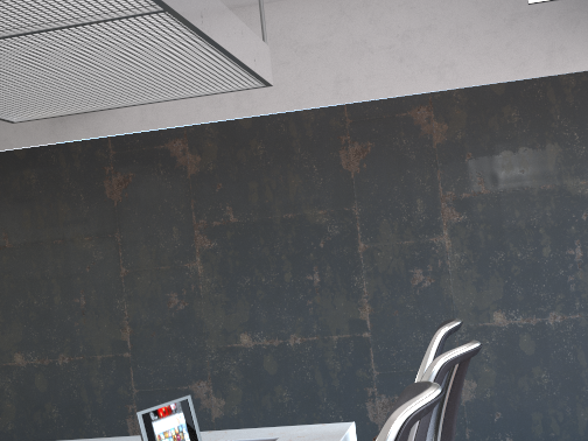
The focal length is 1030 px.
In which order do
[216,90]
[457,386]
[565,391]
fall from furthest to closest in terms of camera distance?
[565,391] > [216,90] > [457,386]

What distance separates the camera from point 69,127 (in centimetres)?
781

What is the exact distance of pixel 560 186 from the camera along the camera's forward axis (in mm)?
7170

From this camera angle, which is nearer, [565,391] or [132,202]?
[565,391]

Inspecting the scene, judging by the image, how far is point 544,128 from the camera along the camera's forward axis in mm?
7201

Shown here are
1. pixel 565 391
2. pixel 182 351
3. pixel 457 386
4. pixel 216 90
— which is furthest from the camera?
pixel 182 351

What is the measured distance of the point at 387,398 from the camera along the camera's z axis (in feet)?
24.1

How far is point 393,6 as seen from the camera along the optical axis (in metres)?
7.40

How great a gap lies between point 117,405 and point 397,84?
3.13 m

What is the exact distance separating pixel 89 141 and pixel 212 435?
398cm

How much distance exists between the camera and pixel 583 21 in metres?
7.17

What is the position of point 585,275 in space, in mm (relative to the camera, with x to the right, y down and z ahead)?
(1959, 375, 7128)

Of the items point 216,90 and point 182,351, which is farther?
point 182,351

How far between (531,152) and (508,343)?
1321 mm

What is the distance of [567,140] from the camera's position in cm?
717

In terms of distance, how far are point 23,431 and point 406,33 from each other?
13.5 feet

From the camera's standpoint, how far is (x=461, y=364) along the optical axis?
304 cm

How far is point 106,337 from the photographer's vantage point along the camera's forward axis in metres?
7.72

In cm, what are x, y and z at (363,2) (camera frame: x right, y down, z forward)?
(49, -155, 744)

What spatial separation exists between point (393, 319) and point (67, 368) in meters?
2.50

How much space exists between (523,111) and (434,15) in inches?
35.9

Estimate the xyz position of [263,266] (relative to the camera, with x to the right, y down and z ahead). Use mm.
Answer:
(-227, 335, 7520)

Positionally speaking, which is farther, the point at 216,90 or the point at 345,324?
the point at 345,324
